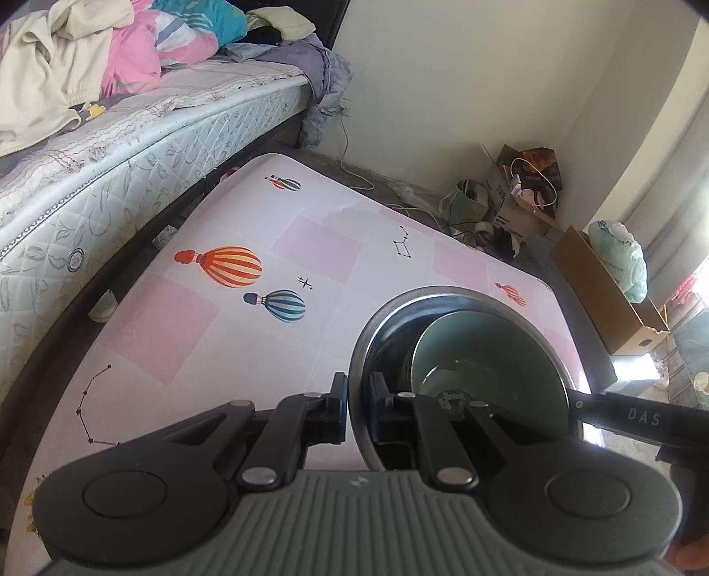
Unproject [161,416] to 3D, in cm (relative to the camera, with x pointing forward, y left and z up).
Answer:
(21.0, 14.9, -8.6)

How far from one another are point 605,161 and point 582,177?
0.169 metres

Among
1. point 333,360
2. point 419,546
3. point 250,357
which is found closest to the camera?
point 419,546

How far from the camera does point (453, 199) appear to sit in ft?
4.975

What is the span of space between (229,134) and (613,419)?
101.7cm

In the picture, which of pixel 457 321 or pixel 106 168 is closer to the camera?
pixel 457 321

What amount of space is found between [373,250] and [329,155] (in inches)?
58.64

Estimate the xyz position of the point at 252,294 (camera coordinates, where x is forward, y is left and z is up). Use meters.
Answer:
(0.321, 0.105, 0.009)

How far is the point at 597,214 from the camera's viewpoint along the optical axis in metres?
1.076

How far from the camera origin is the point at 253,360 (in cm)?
27.3

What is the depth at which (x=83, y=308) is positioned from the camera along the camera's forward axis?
0.450 meters

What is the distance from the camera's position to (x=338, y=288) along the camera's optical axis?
0.370m

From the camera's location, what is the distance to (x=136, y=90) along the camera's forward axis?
1.730 feet

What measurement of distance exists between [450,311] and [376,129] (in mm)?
1667

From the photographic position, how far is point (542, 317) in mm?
480

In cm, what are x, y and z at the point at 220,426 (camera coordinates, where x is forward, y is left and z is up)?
(7.7, 3.6, -3.2)

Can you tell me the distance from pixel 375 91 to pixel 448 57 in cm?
42.3

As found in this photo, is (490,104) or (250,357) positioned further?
(490,104)

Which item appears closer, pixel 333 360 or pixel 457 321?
pixel 457 321

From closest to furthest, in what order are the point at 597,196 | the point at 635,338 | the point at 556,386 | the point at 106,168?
the point at 556,386 < the point at 106,168 < the point at 635,338 < the point at 597,196

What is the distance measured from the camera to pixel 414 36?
121.1 centimetres

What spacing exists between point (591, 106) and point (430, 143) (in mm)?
934

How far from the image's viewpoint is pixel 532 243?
0.957m
